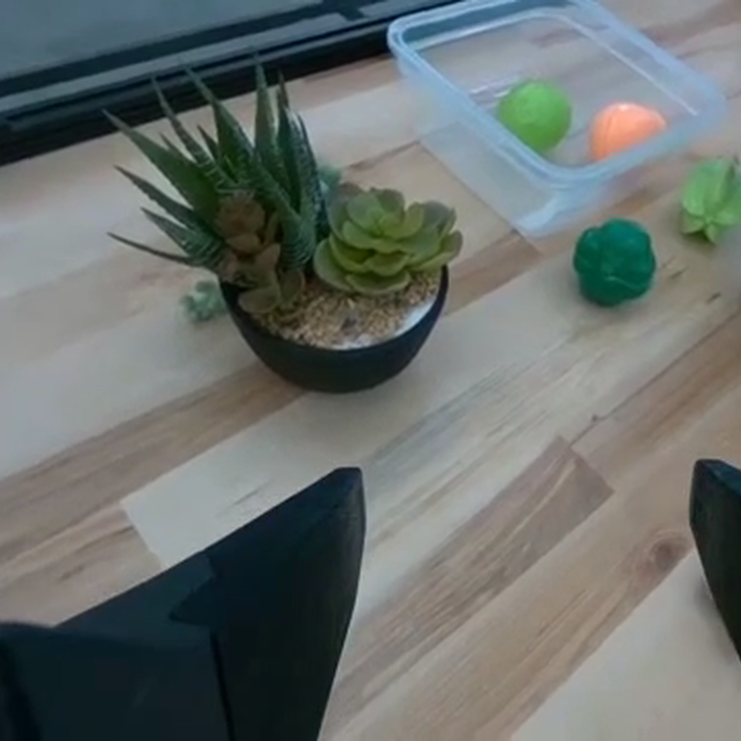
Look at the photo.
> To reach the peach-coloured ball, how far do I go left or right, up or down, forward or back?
95 mm right / 64 mm up / 363 mm forward
